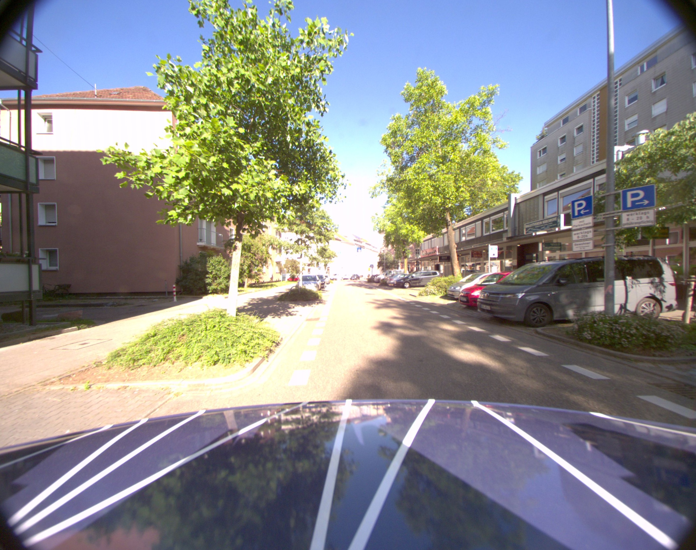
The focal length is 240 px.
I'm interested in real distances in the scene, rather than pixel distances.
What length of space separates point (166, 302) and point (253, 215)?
11.6 m

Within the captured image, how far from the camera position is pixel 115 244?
49.9 feet

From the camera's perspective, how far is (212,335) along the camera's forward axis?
459 cm

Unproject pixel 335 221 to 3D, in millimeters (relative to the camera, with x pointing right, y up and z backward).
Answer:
(-925, 3634, -15947)

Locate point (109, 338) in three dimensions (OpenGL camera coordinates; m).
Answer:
(-6.27, -1.59, -6.40)

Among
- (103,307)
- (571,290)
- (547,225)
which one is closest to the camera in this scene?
(571,290)

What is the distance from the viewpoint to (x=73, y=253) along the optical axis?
595 inches

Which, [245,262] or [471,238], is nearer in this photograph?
[245,262]

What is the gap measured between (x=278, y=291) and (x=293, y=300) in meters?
8.13

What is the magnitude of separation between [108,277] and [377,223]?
2629 centimetres

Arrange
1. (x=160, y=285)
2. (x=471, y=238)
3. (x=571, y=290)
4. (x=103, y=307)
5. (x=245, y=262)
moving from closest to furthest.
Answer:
(x=571, y=290)
(x=103, y=307)
(x=160, y=285)
(x=245, y=262)
(x=471, y=238)

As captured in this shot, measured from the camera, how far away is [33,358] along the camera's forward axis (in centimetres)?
494

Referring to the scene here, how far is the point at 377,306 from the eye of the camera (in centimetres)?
1221

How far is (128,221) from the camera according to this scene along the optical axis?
15218 mm

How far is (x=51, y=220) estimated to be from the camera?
1535cm

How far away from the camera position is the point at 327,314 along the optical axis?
1040 centimetres

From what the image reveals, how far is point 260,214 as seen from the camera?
202 inches

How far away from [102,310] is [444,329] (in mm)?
14896

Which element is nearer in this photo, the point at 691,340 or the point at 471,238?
the point at 691,340

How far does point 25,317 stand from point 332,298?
12.5 metres

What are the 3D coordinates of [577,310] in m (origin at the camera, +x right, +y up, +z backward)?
(6.21, -0.89, -6.64)

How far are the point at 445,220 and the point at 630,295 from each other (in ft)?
37.7

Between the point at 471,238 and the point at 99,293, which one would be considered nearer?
the point at 99,293
